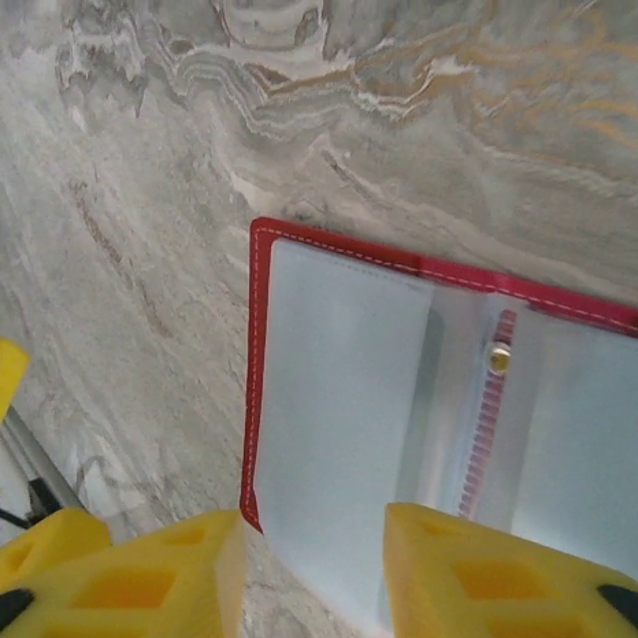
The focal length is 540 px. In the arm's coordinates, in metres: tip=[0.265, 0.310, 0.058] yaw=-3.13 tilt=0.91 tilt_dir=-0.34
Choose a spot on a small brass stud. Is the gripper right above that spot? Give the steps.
Small brass stud: at (499, 356)
Spot straight below the gripper: (456, 465)
Gap right in the image ≈ 0.010 m
Gap up in the image ≈ 0.026 m
Image right, in the arm's axes = (cos(yaw), sin(yaw)) = (cos(-3.13), sin(-3.13)) = (-1.000, -0.012)
Image up, in the arm's axes = (-sin(yaw), cos(yaw)) = (0.012, -1.000)
Move = gap right × image right + gap up × image up = 0.010 × (-1.000, -0.012) + 0.026 × (0.012, -1.000) = (-0.010, -0.026) m
Goal = tip + move = (0.265, 0.310) + (-0.010, -0.026) = (0.255, 0.284) m
Length of the move = √((-0.010)² + (-0.026)²) = 0.028 m
Lined up (within 0.02 m)? 0.028 ≥ 0.02, so no
